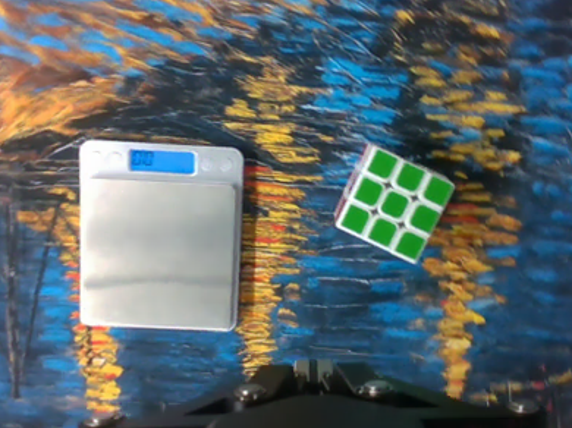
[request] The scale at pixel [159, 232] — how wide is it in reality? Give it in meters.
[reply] 0.106 meters
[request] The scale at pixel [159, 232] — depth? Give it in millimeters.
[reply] 440 millimeters
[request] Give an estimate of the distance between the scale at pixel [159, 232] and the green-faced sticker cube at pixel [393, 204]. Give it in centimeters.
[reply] 15.8 centimeters
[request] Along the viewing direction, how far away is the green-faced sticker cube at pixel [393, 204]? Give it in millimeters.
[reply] 400 millimeters
